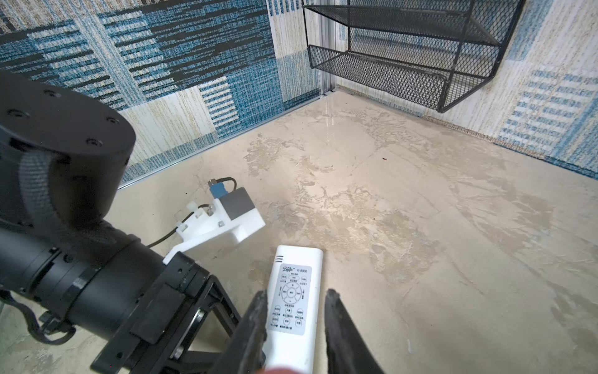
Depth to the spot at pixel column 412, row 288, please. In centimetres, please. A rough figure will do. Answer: Around 21 centimetres.
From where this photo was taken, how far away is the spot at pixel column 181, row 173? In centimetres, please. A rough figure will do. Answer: Depth: 42 centimetres.
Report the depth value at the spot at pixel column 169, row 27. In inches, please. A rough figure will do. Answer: The camera is 16 inches from the spot at pixel column 169, row 27.
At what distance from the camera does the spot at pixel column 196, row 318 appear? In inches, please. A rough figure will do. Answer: That's 6 inches.
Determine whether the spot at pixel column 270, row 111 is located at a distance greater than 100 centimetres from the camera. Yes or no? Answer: no
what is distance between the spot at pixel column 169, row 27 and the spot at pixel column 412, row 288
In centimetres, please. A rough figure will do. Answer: 57 centimetres or so.
